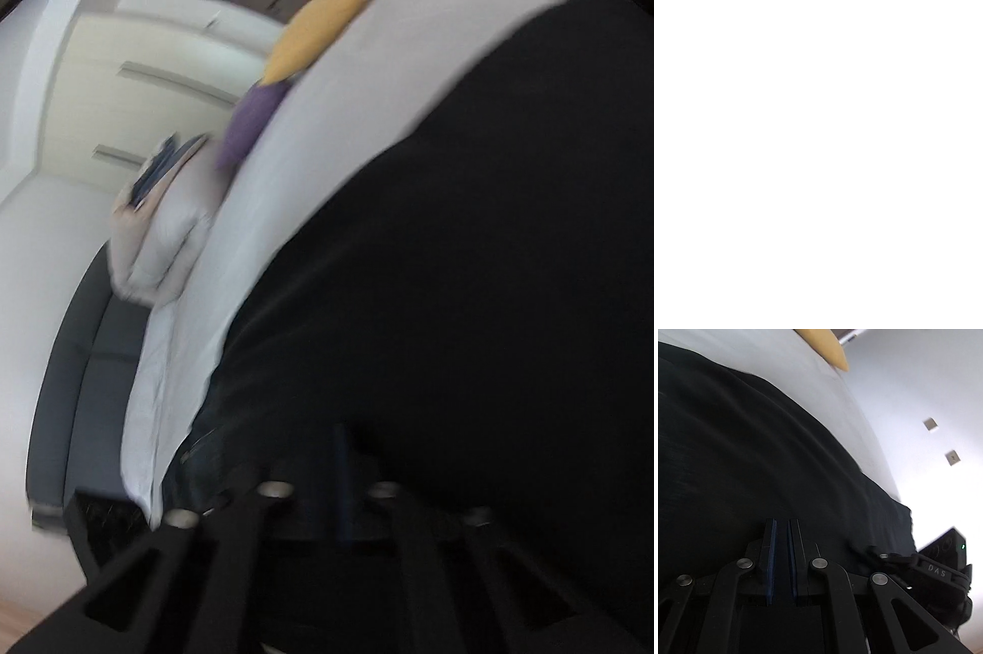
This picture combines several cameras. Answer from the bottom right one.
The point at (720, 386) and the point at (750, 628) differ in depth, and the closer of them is the point at (750, 628).
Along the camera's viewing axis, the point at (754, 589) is 3 inches out.
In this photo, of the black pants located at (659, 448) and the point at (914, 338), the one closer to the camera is the black pants located at (659, 448).
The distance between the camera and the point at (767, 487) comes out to 6 inches.
